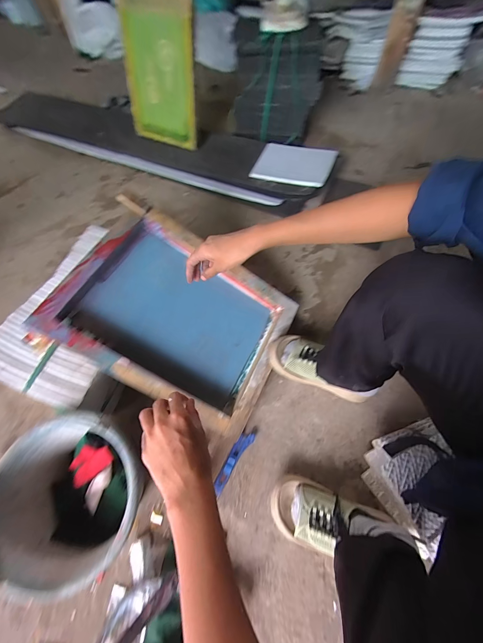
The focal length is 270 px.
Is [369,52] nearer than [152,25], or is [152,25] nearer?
[152,25]

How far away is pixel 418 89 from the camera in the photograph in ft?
4.315

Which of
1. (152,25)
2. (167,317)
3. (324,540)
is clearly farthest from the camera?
(152,25)

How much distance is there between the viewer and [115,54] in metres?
1.514

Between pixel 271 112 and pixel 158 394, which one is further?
pixel 271 112

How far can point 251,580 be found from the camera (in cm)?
46.1

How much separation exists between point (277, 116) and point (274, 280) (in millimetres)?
720

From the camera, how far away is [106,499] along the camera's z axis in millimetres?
487

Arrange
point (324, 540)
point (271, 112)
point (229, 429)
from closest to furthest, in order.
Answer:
point (324, 540) < point (229, 429) < point (271, 112)

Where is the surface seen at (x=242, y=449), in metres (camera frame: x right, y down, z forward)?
(0.002, 0.276, 0.567)

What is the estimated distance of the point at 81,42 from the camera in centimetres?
172.3

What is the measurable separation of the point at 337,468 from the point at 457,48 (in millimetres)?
1891

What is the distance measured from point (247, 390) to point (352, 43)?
1.815 metres

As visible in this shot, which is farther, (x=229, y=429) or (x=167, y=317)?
(x=167, y=317)

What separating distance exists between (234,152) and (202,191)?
0.230 meters

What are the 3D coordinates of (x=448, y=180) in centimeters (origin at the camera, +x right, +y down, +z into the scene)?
(20.1, -13.7, 26.5)

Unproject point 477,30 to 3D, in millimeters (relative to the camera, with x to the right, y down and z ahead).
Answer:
(1079, -1333, 1260)

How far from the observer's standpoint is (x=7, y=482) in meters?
0.452

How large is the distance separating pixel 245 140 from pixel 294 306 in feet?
2.420

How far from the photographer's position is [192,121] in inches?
37.28

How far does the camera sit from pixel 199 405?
538 mm

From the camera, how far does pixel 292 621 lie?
0.448 meters

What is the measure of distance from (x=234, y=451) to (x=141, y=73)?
48.69 inches
